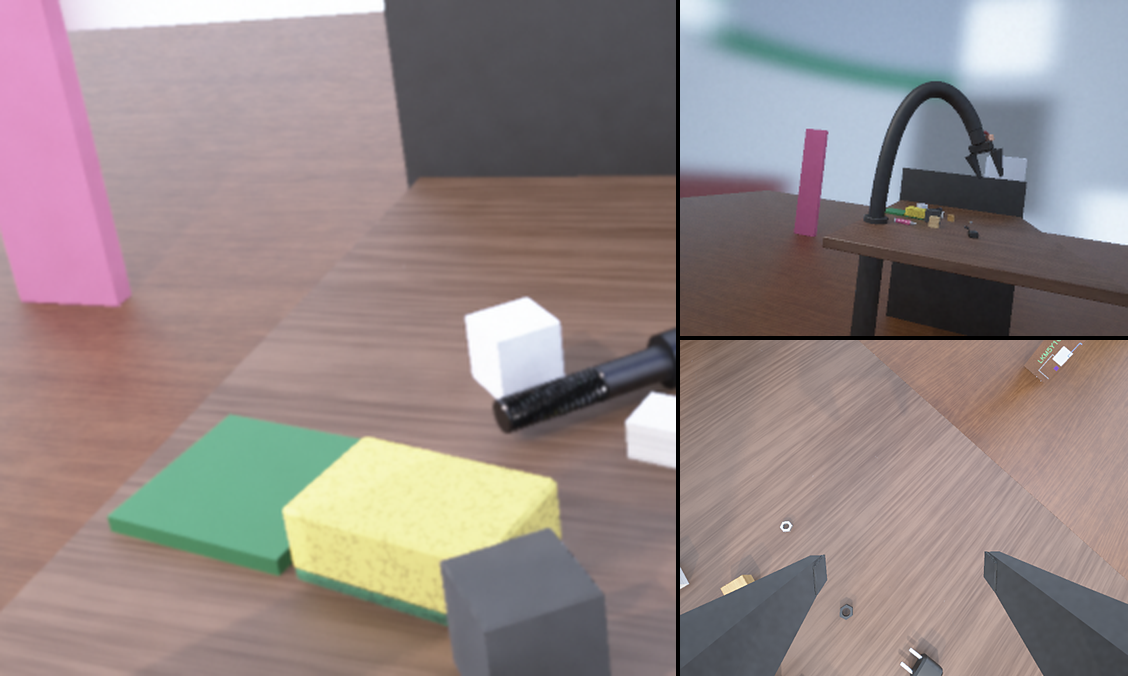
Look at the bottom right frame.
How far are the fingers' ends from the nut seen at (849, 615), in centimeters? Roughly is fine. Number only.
21
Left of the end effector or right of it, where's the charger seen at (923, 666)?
right
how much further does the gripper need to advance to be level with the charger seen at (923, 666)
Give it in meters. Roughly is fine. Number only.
0.13
